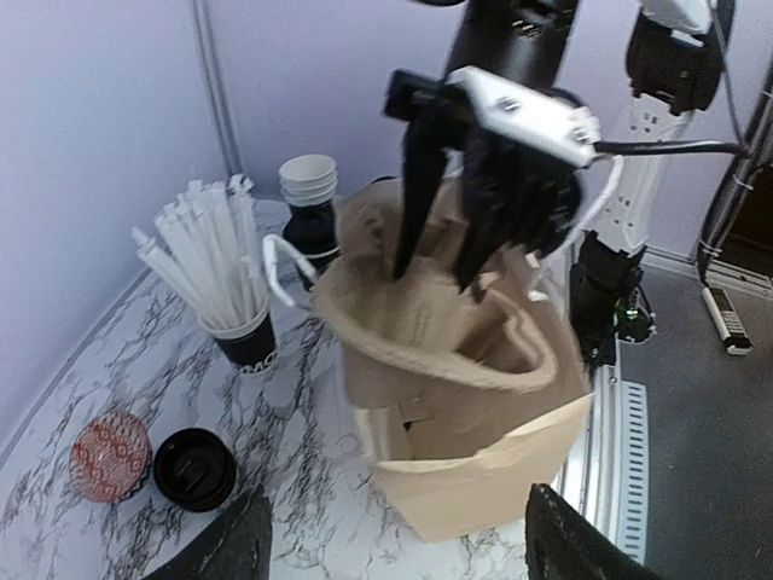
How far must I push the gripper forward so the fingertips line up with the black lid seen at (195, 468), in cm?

Approximately 20.8 centimeters

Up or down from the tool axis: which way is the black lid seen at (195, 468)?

Down

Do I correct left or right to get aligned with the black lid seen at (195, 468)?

Left

